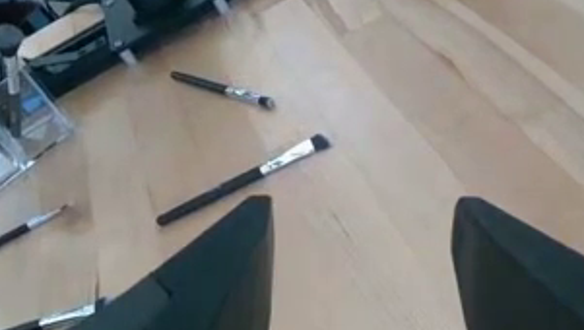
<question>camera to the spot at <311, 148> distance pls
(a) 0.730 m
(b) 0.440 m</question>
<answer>b</answer>
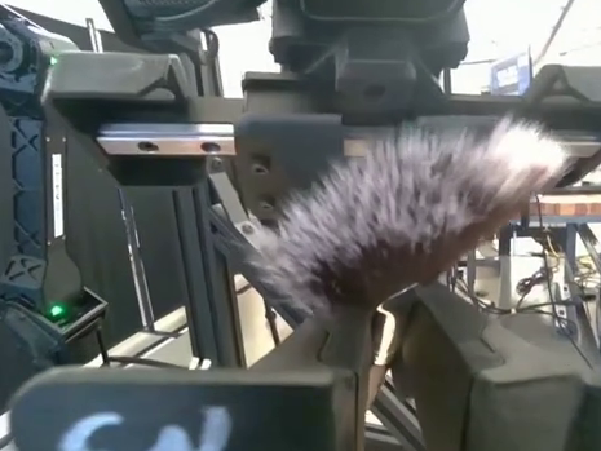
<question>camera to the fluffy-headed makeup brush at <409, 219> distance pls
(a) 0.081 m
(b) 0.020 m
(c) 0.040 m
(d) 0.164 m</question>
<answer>a</answer>
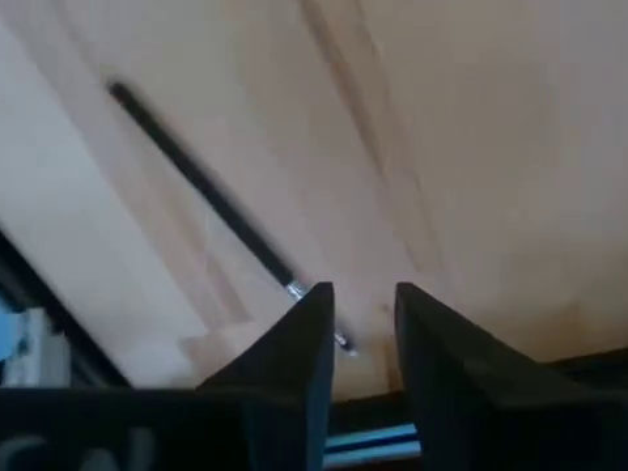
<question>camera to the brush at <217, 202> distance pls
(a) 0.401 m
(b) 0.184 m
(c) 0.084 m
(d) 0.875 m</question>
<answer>b</answer>
